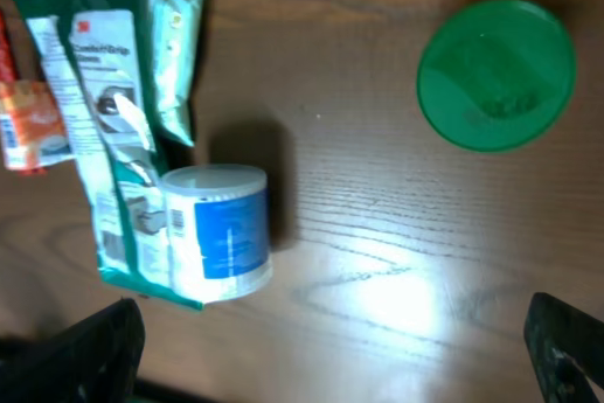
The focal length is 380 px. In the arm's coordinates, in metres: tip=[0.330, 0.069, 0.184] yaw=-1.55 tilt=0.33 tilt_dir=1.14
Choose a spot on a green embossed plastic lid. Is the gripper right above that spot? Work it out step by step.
Green embossed plastic lid: pixel (495, 81)
Going straight down, the gripper lands at: (409, 167)
Offset right in the picture ≈ 0.043 m
Offset up in the picture ≈ 0.060 m
Picture right, in the arm's axes = (cos(yaw), sin(yaw)) = (cos(-1.55), sin(-1.55)) = (0.021, -1.000)
Picture up, in the arm's axes = (-sin(yaw), cos(yaw)) = (1.000, 0.021)
Move = offset right × picture right + offset up × picture up = 0.043 × (0.021, -1.000) + 0.060 × (1.000, 0.021) = (0.061, -0.042) m
New position = tip + move = (0.330, 0.069) + (0.061, -0.042) = (0.391, 0.027) m
Length of the move = √(0.061² + (-0.042)²) = 0.074 m
Lined up (within 0.02 m)? 0.074 ≥ 0.02, so no
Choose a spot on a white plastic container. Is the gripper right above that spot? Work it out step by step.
White plastic container: pixel (215, 193)
Going straight down, the gripper lands at: (409, 167)
Offset right in the picture ≈ -0.117 m
Offset up in the picture ≈ -0.012 m
Picture right, in the arm's axes = (cos(yaw), sin(yaw)) = (cos(-1.55), sin(-1.55)) = (0.021, -1.000)
Picture up, in the arm's axes = (-sin(yaw), cos(yaw)) = (1.000, 0.021)
Move = offset right × picture right + offset up × picture up = -0.117 × (0.021, -1.000) + (-0.012) × (1.000, 0.021) = (-0.014, 0.117) m
New position = tip + move = (0.330, 0.069) + (-0.014, 0.117) = (0.316, 0.186) m
Length of the move = √((-0.014)² + 0.117²) = 0.118 m
Lined up (within 0.02 m)? 0.118 ≥ 0.02, so no
